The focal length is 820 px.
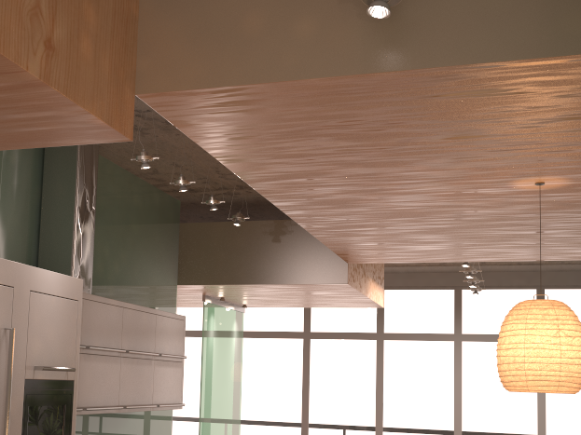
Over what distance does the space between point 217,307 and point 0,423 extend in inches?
200

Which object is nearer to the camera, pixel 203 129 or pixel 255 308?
pixel 203 129

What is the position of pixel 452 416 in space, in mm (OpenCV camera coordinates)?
(2120, 2616, 10816)

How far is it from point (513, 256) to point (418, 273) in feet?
15.7

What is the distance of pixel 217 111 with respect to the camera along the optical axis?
319cm

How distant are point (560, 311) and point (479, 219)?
1.24 m

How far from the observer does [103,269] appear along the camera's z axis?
19.8 feet

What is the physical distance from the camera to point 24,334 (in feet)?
12.2

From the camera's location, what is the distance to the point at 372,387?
11148mm

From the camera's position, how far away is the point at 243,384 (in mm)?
11592

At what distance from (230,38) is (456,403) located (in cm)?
878

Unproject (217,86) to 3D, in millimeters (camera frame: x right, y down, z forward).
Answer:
(-258, -461, 2941)

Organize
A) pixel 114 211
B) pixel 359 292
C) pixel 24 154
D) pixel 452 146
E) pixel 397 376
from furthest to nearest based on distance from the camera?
1. pixel 397 376
2. pixel 359 292
3. pixel 114 211
4. pixel 24 154
5. pixel 452 146

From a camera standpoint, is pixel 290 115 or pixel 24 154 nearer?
pixel 290 115

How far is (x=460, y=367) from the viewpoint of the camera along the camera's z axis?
10914 mm

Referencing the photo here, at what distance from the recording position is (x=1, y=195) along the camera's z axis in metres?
4.80

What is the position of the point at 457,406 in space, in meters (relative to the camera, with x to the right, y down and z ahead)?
(2.18, 2.48, 10.83)

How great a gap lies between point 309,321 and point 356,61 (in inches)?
352

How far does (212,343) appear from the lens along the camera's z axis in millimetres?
8355

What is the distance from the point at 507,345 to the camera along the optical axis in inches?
157

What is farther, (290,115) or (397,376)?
(397,376)

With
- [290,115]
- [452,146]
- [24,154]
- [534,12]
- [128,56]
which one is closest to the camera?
[534,12]

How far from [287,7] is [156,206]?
4.29 metres
